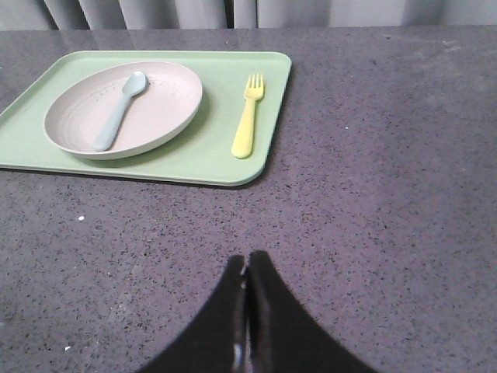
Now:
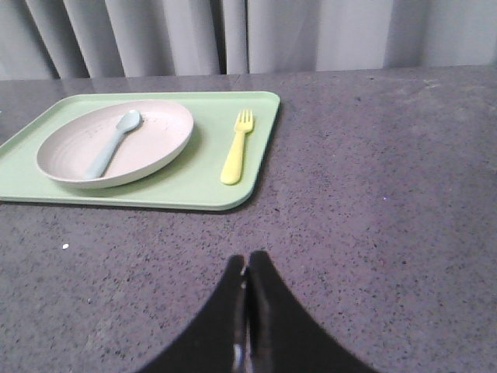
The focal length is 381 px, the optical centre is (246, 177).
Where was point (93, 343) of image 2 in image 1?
[116, 315]
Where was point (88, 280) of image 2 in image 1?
[107, 253]
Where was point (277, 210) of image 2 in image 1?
[289, 186]
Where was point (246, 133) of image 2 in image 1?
[257, 100]
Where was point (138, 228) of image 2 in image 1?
[152, 202]
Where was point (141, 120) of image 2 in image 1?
[148, 82]
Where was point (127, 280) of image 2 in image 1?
[144, 254]
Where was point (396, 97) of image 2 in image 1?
[413, 61]
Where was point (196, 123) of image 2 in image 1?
[204, 88]
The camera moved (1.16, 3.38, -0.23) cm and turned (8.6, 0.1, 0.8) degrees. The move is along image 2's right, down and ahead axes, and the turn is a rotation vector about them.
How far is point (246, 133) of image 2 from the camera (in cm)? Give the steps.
Same point in image 1: (257, 100)
Lens distortion: small
With the camera's turn undone = (257, 100) rotated by (-8.6, -0.1, -0.8) degrees = (255, 158)
Shift in y = 158 − 133 = 25 px
Pixels from centre = 158 − 177 = -19 px
Depth = (focal length × move down − pixels from centre × move ahead) / shift = (381 × 3.38 − (-19) × (-0.23)) / 25 = (1287.78 − 4.37) / 25 = 1283.41 / 25 = 51.3 cm
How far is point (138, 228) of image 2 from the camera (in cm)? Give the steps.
Same point in image 1: (152, 202)
Lens distortion: small
With the camera's turn undone = (152, 202) rotated by (-8.6, -0.1, -0.8) degrees = (150, 262)
Shift in y = 262 − 228 = 34 px
Pixels from centre = 262 − 177 = 85 px
Depth = (focal length × move down − pixels from centre × move ahead) / shift = (381 × 3.38 − 85 × (-0.23)) / 34 = (1287.78 − (-19.55)) / 34 = 1307.33 / 34 = 38.5 cm
